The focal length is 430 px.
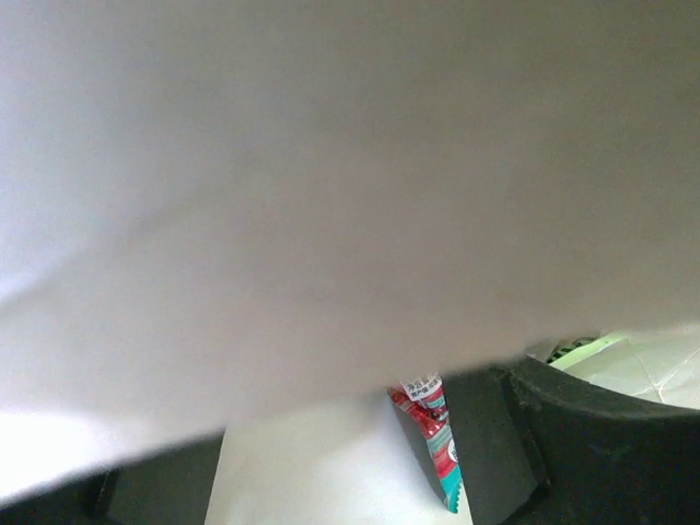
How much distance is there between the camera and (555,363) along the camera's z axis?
0.691 ft

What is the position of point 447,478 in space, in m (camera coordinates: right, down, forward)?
(0.044, 0.088, 0.176)

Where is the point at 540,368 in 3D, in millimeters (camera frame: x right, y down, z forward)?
(44, 23, 95)

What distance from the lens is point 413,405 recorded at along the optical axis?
175mm

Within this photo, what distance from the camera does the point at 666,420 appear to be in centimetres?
4.4

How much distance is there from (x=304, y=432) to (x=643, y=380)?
18.7 centimetres

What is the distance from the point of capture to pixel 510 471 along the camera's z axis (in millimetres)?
83

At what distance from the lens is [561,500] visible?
67 millimetres

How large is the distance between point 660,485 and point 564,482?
0.017 metres

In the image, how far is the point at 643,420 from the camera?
4.8cm

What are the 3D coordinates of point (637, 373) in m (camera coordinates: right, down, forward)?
(0.161, 0.059, 0.231)

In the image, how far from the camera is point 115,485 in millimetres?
70

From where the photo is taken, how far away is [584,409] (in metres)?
0.065

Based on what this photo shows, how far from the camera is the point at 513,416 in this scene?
82 mm

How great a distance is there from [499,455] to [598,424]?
0.126 feet
